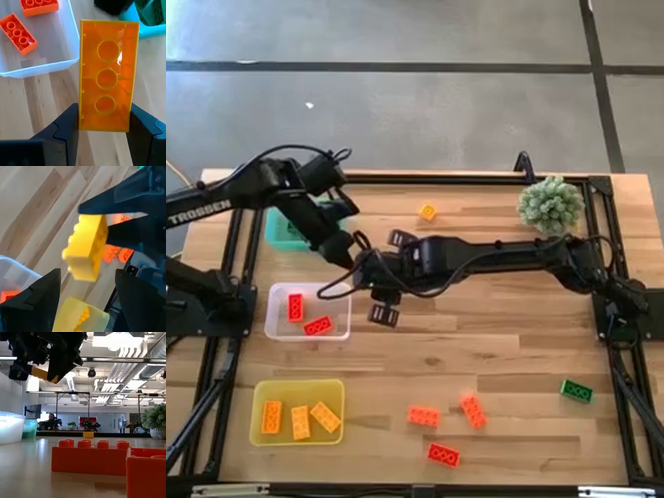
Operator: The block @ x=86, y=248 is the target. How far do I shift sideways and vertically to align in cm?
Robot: left by 0.3 centimetres, up by 1.5 centimetres
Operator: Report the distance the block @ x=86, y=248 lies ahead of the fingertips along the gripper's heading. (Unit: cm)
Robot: 1.9 centimetres
